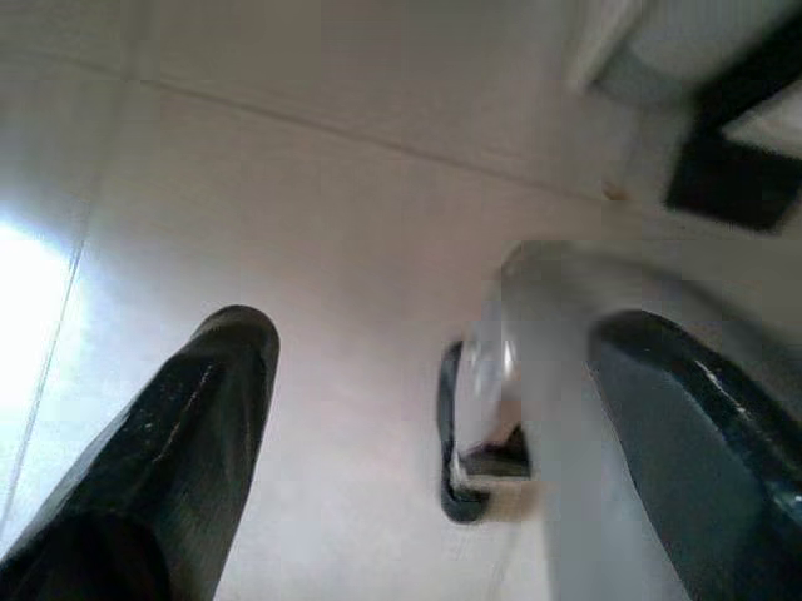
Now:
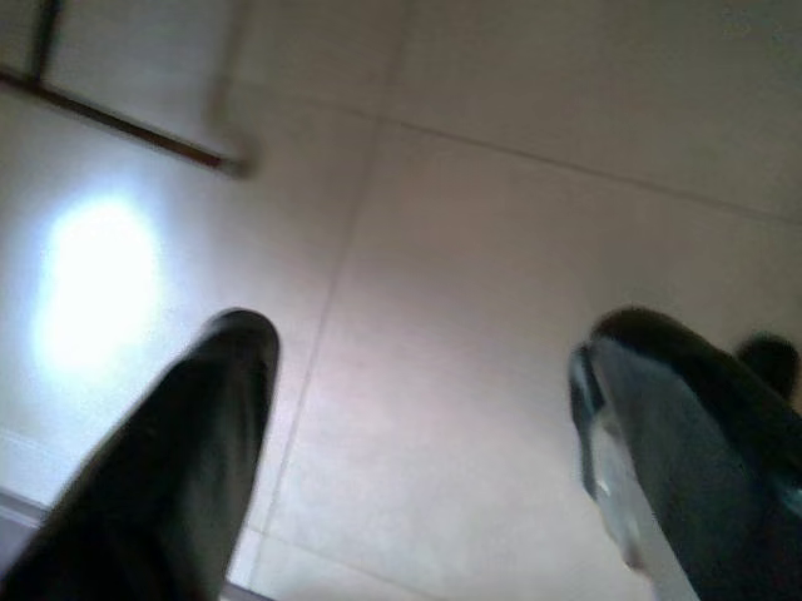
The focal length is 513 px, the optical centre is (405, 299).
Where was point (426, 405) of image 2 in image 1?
hidden
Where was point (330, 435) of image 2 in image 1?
[67, 435]
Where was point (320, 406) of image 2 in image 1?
[55, 403]
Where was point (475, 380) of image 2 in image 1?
hidden
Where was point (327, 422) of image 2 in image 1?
[64, 421]
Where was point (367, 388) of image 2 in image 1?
[104, 382]
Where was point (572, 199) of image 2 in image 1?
[307, 170]
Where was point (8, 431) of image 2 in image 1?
out of view
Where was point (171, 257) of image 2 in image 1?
out of view
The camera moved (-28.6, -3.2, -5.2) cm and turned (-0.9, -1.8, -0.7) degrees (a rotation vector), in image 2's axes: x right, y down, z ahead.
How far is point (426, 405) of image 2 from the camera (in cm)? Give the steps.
In image 1: hidden, so can't triangulate
Estimated depth ≈ 65.0 cm
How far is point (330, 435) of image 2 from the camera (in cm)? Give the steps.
In image 1: (67, 435)
Lens distortion: small
Without the rotation = (67, 435) rotated by (0.9, 1.8, 0.7) degrees = (89, 420)
Parallax in x = 89 - 330 = -241 px
Pixels from centre = 89 - 405 = -316 px
Depth = (focal length · move right - pixels from centre · move ahead) / parallax = (513 · (-28.6) - (-316) · (-5.2)) / (-241) = (-14671.8 - 1643.2) / (-241) = -16315 / (-241) = 67.7 cm
